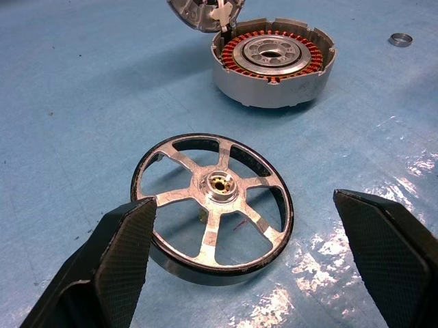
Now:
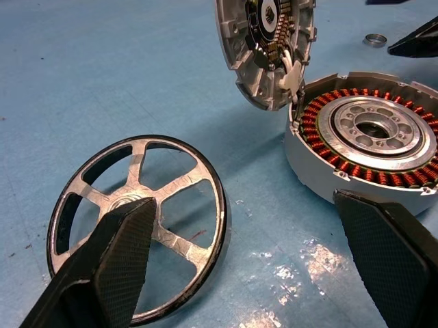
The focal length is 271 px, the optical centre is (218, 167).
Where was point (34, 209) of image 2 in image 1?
[90, 197]
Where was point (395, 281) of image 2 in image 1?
on the gripper
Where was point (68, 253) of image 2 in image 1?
hidden
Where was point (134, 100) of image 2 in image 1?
[172, 96]
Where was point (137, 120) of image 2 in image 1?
[177, 115]
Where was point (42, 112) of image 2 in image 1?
[87, 107]
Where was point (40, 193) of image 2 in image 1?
[94, 183]
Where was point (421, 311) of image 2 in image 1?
on the gripper
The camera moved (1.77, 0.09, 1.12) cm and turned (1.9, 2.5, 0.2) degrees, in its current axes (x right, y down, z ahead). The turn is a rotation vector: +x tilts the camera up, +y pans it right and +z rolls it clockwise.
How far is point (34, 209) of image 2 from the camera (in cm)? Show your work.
Match in image 1: (90, 197)
Lens distortion: small
With the camera's turn undone = (90, 197) rotated by (-1.9, -2.5, -0.2) degrees = (75, 207)
Parallax in x = 75 − 34 = 41 px
Pixels from centre = 75 − 218 = -143 px
Depth = (focal length × move right − pixels from centre × move ahead) ÷ parallax = (271 × 1.77 − (-143) × 1.12) ÷ 41 = (479.67 − (-160.16)) ÷ 41 = 639.83 ÷ 41 = 15.6 cm
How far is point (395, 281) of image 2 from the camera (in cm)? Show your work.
Match in image 1: it moves with the camera, so can't triangulate
Estimated depth ≈ 6.9 cm
